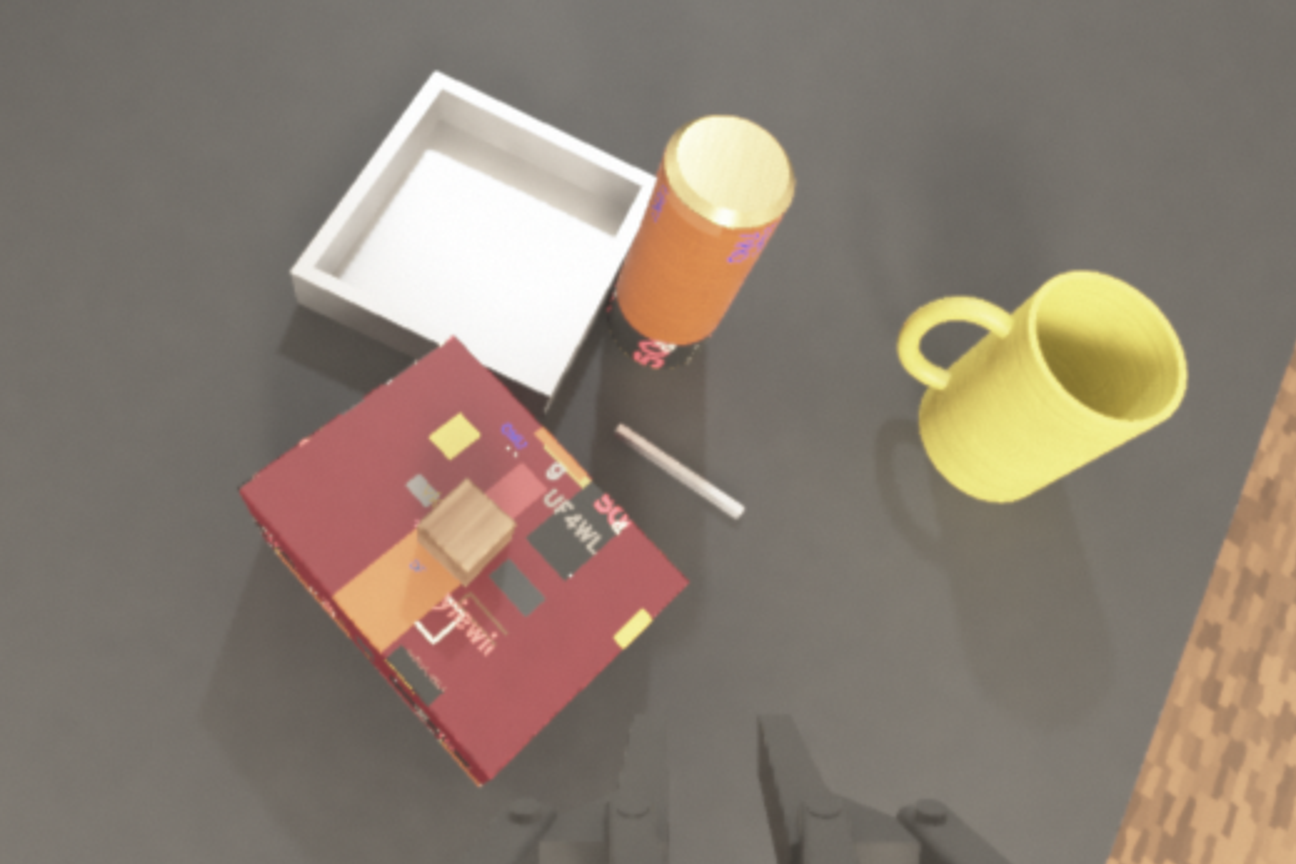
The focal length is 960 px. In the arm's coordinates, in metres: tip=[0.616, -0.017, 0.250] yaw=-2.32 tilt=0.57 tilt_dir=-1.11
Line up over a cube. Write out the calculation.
Cube: pixel (465, 530)
Going straight down, the gripper lands at: (546, 791)
Error right in the picture ≈ -0.042 m
Error up in the picture ≈ 0.081 m
Picture right, in the arm's axes = (cos(yaw), sin(yaw)) = (cos(-2.32), sin(-2.32)) = (-0.681, -0.732)
Picture up, in the arm's axes = (-sin(yaw), cos(yaw)) = (0.732, -0.681)
Move = error right * picture right + error up * picture up = -0.042 * (-0.681, -0.732) + 0.081 * (0.732, -0.681) = (0.088, -0.024) m
Goal = tip + move = (0.616, -0.017) + (0.088, -0.024) = (0.704, -0.041) m
Distance to move = sqrt(0.088^2 + (-0.024)^2) = 0.091 m
Lined up to begin with (within 0.02 m)? 0.091 >= 0.02, so no
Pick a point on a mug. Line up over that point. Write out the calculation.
Mug: pixel (1012, 398)
Going straight down, the gripper lands at: (546, 791)
Error right in the picture ≈ 0.192 m
Error up in the picture ≈ 0.162 m
Picture right, in the arm's axes = (cos(yaw), sin(yaw)) = (cos(-2.32), sin(-2.32)) = (-0.681, -0.732)
Picture up, in the arm's axes = (-sin(yaw), cos(yaw)) = (0.732, -0.681)
Move = error right * picture right + error up * picture up = 0.192 * (-0.681, -0.732) + 0.162 * (0.732, -0.681) = (-0.012, -0.251) m
Goal = tip + move = (0.616, -0.017) + (-0.012, -0.251) = (0.604, -0.268) m
Distance to move = sqrt((-0.012)^2 + (-0.251)^2) = 0.251 m
Lined up to begin with (within 0.02 m)? 0.251 >= 0.02, so no
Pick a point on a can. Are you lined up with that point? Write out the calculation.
Can: pixel (697, 238)
Going straight down, the gripper lands at: (546, 791)
Error right in the picture ≈ 0.036 m
Error up in the picture ≈ 0.198 m
Picture right, in the arm's axes = (cos(yaw), sin(yaw)) = (cos(-2.32), sin(-2.32)) = (-0.681, -0.732)
Picture up, in the arm's axes = (-sin(yaw), cos(yaw)) = (0.732, -0.681)
Move = error right * picture right + error up * picture up = 0.036 * (-0.681, -0.732) + 0.198 * (0.732, -0.681) = (0.120, -0.161) m
Goal = tip + move = (0.616, -0.017) + (0.120, -0.161) = (0.736, -0.178) m
Distance to move = sqrt(0.120^2 + (-0.161)^2) = 0.201 m
Lined up (within 0.02 m)? 0.201 >= 0.02, so no
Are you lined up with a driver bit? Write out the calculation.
Driver bit: pixel (677, 470)
Going straight down, the gripper lands at: (546, 791)
Error right in the picture ≈ 0.055 m
Error up in the picture ≈ 0.142 m
Picture right, in the arm's axes = (cos(yaw), sin(yaw)) = (cos(-2.32), sin(-2.32)) = (-0.681, -0.732)
Picture up, in the arm's axes = (-sin(yaw), cos(yaw)) = (0.732, -0.681)
Move = error right * picture right + error up * picture up = 0.055 * (-0.681, -0.732) + 0.142 * (0.732, -0.681) = (0.066, -0.137) m
Goal = tip + move = (0.616, -0.017) + (0.066, -0.137) = (0.682, -0.154) m
Distance to move = sqrt(0.066^2 + (-0.137)^2) = 0.152 m
Lined up (within 0.02 m)? 0.152 >= 0.02, so no
